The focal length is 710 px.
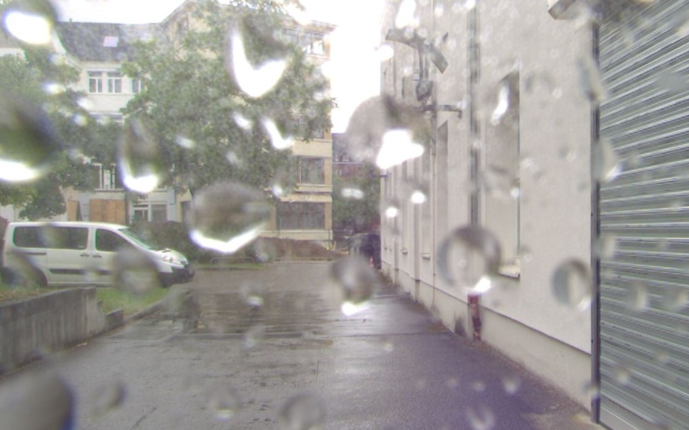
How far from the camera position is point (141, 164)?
120 ft

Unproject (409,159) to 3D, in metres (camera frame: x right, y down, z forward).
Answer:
(1.63, -1.30, 17.65)

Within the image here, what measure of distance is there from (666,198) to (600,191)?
1045 millimetres

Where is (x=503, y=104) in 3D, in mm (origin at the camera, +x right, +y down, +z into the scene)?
(2167, -1433, 9577)

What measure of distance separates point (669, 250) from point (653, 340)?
2.16ft

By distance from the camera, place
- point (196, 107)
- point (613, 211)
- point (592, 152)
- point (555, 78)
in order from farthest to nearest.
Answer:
1. point (196, 107)
2. point (555, 78)
3. point (592, 152)
4. point (613, 211)

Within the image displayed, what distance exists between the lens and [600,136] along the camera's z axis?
5.57 metres

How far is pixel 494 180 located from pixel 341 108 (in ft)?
97.0

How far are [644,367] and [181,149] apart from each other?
114 feet

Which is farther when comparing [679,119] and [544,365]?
[544,365]

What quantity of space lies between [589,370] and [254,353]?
490cm

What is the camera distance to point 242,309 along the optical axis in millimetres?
15798

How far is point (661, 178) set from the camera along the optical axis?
4.52 metres

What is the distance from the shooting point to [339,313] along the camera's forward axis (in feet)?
46.8

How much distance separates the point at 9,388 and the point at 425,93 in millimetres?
6402

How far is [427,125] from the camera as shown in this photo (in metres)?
14.4

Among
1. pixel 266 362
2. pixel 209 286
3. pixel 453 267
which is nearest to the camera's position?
pixel 266 362

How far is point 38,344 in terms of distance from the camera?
30.6ft

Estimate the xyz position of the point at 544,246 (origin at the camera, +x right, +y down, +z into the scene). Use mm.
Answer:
(2012, 310, 7005)

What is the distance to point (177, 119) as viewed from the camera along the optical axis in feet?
144

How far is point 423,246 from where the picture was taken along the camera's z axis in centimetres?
1491

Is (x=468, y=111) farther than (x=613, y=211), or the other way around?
(x=468, y=111)

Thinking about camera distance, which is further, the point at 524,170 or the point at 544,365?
the point at 524,170
